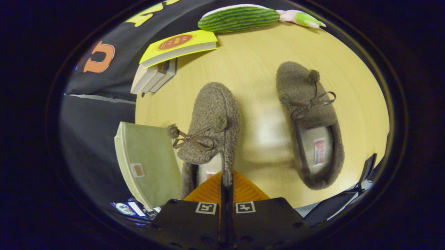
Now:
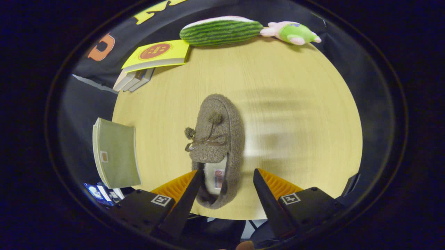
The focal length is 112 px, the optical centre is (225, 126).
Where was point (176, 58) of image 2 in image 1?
[207, 43]
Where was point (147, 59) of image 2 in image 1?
[171, 49]
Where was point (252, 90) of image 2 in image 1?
[307, 63]
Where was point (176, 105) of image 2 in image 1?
[233, 85]
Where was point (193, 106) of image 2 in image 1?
[258, 82]
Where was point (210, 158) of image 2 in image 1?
moved
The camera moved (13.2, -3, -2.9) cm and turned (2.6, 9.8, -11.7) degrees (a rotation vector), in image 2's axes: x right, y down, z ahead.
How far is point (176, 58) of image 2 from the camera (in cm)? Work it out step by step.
In image 1: (207, 43)
Lens distortion: too large to triangulate
Depth ≈ 29.1 cm
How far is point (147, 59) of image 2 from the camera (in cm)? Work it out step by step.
In image 1: (171, 49)
Lens distortion: too large to triangulate
Depth ≈ 25.2 cm
